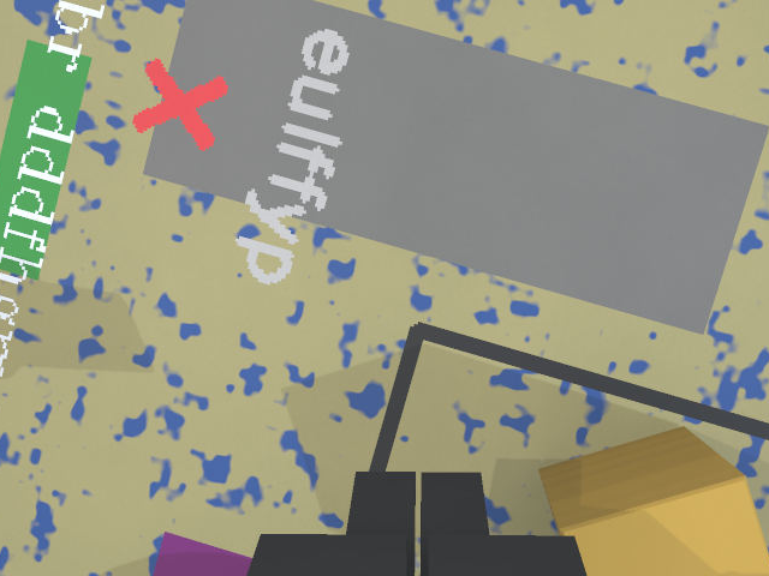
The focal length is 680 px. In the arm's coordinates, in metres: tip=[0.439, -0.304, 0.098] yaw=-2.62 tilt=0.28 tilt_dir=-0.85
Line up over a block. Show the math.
Block: pixel (659, 510)
Spot straight below the gripper: (429, 435)
Error right in the image ≈ 0.043 m
Error up in the image ≈ -0.003 m
Image right, in the arm's axes = (cos(yaw), sin(yaw)) = (cos(-2.62), sin(-2.62)) = (-0.867, -0.498)
Image up, in the arm's axes = (-sin(yaw), cos(yaw)) = (0.498, -0.867)
Move = error right · image right + error up · image up = 0.043 · (-0.867, -0.498) + (-0.003) · (0.498, -0.867) = (-0.039, -0.019) m
Target = tip + move = (0.439, -0.304) + (-0.039, -0.019) = (0.400, -0.323) m
Length of the move = √((-0.039)² + (-0.019)²) = 0.043 m
Lined up before moving (within 0.02 m)? 0.043 ≥ 0.02, so no
